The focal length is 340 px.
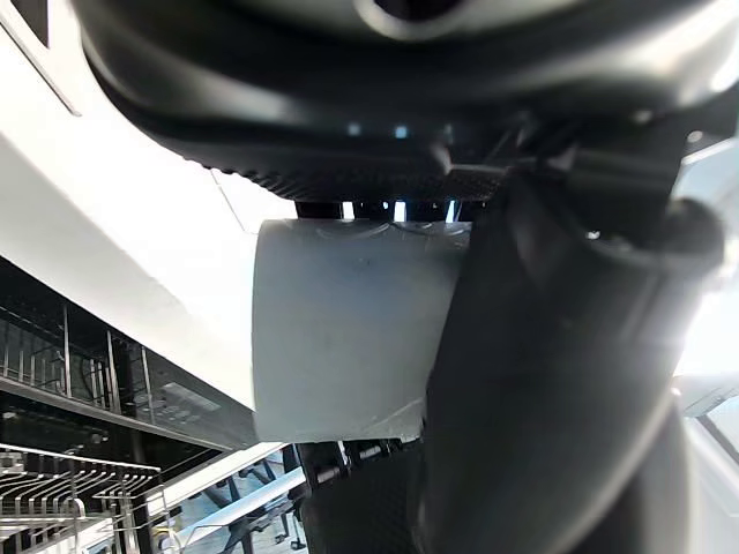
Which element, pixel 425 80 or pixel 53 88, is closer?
pixel 425 80

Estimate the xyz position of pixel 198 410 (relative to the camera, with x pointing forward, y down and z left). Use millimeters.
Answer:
(399, 135, 218)

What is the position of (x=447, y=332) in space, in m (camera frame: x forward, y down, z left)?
(0.065, 0.007, -0.011)

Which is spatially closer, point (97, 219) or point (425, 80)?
point (425, 80)

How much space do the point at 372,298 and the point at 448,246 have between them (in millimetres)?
25

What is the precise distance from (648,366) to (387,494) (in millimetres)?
83

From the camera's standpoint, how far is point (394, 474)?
104 millimetres

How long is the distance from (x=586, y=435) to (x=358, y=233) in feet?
0.207

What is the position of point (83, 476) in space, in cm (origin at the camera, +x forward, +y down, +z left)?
(43.6, 23.4, 38.9)

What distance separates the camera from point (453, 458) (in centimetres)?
5.9

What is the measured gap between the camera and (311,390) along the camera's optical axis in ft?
0.263

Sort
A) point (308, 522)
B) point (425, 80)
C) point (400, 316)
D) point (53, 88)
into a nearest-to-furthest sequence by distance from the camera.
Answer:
point (425, 80), point (400, 316), point (308, 522), point (53, 88)

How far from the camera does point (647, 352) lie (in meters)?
0.047

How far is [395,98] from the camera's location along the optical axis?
0.143 feet

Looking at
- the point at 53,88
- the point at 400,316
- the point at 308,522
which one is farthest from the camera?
the point at 53,88

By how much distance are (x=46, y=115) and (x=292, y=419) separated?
198 mm

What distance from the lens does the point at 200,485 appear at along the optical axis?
2.258ft

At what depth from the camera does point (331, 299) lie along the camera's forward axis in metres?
0.080

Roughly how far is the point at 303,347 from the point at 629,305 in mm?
62

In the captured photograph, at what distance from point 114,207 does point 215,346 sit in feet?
0.393

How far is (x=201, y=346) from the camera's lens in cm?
25.5

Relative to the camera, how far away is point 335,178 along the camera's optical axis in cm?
6.4

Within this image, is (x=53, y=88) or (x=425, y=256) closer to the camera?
(x=425, y=256)
